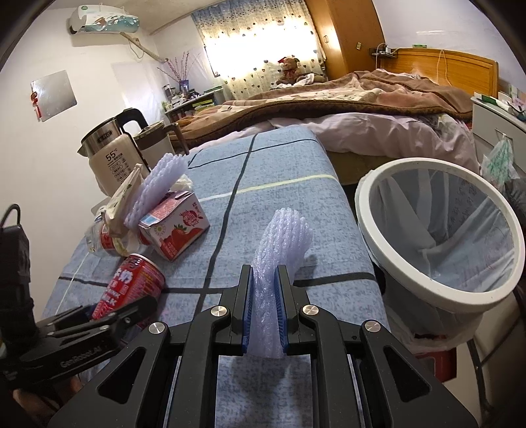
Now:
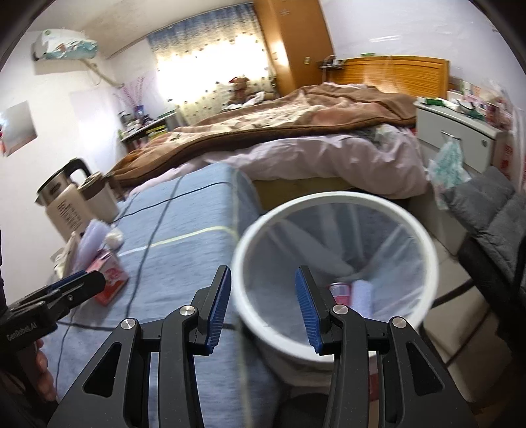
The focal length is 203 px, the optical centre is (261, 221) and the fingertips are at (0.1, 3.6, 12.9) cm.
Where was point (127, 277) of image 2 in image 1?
[206, 225]
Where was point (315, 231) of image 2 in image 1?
[411, 196]
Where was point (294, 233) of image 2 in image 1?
[395, 194]
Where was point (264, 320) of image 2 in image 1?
[400, 265]
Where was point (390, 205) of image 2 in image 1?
[478, 177]
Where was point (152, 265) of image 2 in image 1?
[246, 211]
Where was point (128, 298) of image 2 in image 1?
[210, 250]
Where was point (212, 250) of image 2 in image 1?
[329, 196]
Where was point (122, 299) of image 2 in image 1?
[199, 252]
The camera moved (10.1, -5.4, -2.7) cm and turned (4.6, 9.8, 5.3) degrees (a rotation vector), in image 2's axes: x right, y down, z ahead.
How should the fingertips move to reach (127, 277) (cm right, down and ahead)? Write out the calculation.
Same point in image 1: (206, 225)
Lens distortion: too large to triangulate
Estimated depth: about 25.4 cm
Right of the camera: about -20.7 cm
Down from the camera: about 8.5 cm
From the fingertips = (right, down, depth) - fingertips = (-20.7, 8.5, 25.4) - (0.1, 3.6, 12.9) = (-20.8, 4.9, 12.5) cm
Between the fingers? no
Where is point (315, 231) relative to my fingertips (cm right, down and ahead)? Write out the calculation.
Same point in image 1: (411, 196)
Lens distortion: too large to triangulate
Estimated depth: about 32.2 cm
Right of the camera = (x - centre x) * depth / focal length = (315 - 261) * 32.2 / 203 = 8.6 cm
Down from the camera = (y - centre y) * depth / focal length = (231 - 221) * 32.2 / 203 = 1.6 cm
From the fingertips = (right, down, depth) - fingertips = (8.6, 1.6, 32.2) - (0.1, 3.6, 12.9) = (8.5, -2.0, 19.3) cm
Between the fingers? no
